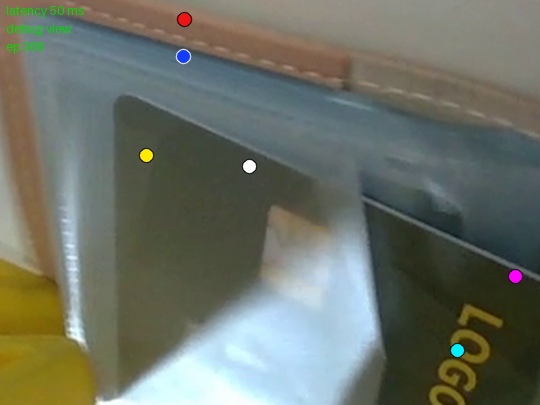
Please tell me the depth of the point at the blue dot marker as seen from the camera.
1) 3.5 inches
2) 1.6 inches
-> 1
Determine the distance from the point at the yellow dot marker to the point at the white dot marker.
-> 0.7 inches
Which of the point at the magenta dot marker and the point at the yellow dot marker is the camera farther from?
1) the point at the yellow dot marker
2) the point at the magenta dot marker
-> 1
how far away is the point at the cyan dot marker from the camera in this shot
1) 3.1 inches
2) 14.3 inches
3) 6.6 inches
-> 1
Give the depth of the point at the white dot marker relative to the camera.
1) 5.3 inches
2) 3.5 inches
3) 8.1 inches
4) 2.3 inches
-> 2
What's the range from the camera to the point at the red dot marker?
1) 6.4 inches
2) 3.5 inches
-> 2
